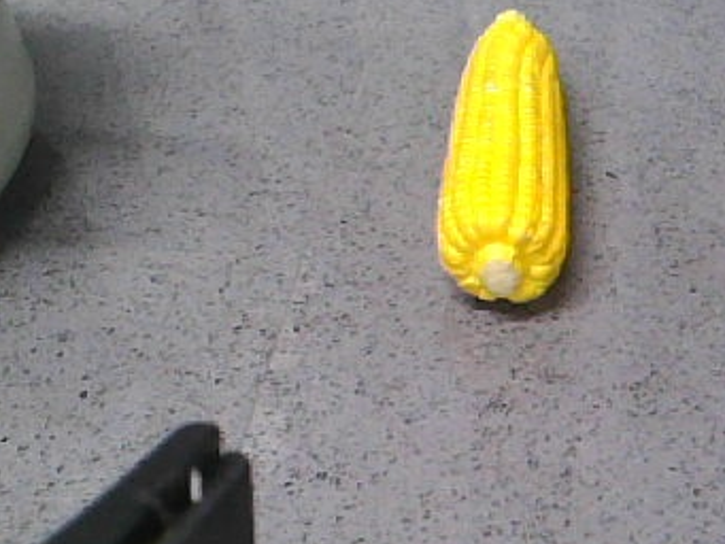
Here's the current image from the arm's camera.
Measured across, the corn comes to 2.0 inches.
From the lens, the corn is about 15.0 inches away.
